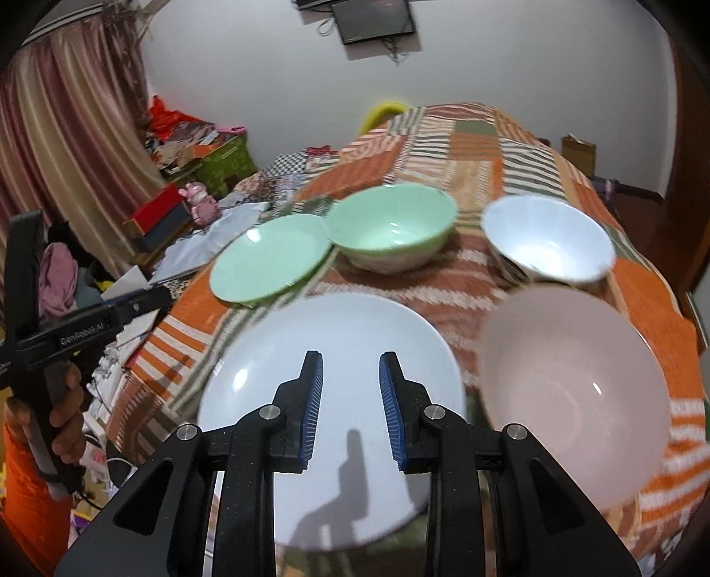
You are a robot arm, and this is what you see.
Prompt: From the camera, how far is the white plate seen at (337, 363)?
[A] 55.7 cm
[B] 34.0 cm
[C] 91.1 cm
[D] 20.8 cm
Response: D

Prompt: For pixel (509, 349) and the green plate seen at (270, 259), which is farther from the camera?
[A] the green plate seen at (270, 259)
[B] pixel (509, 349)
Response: A

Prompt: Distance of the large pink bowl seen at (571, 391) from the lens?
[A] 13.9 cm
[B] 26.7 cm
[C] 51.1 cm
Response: A

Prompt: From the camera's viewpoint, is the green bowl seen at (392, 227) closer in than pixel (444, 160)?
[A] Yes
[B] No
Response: A

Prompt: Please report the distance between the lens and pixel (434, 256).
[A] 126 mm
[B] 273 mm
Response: B

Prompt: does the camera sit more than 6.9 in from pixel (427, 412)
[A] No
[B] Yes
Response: A

